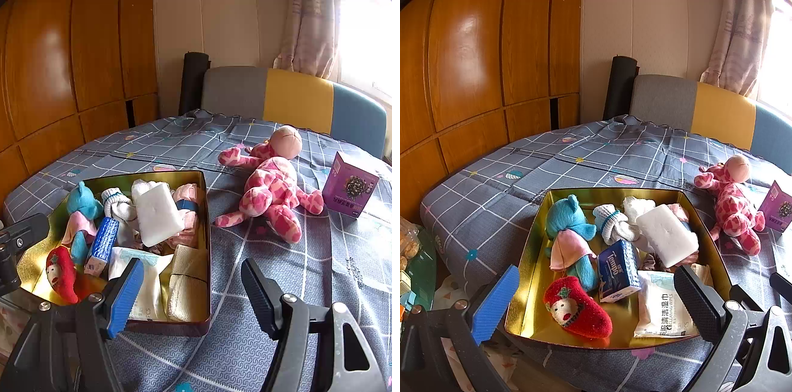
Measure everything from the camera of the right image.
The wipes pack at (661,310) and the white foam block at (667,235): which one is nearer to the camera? The wipes pack is closer.
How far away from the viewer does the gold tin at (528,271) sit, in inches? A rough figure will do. I'd estimate 9 inches.
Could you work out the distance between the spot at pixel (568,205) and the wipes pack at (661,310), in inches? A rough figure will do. Roughly 8 inches in a straight line.
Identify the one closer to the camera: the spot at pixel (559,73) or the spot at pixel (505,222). Closer: the spot at pixel (505,222)
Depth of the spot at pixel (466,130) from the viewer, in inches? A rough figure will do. The camera is 25 inches from the spot at pixel (466,130).
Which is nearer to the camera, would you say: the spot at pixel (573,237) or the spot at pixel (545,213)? Going with the spot at pixel (573,237).
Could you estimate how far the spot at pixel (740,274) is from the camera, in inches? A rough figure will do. About 9 inches.
